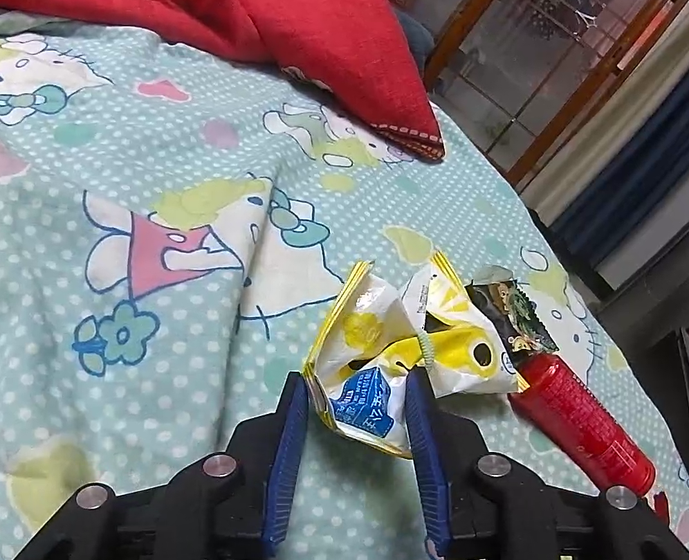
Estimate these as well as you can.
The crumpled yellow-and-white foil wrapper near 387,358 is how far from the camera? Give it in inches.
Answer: Approx. 4.9 inches
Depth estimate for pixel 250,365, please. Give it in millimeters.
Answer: Approx. 133 millimeters
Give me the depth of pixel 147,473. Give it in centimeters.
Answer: Approx. 8.6 centimeters
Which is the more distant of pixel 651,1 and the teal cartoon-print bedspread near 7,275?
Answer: Pixel 651,1
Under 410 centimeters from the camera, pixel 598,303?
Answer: Yes
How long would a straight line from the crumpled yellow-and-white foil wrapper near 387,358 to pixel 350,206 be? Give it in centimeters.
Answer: Approx. 11.7 centimeters
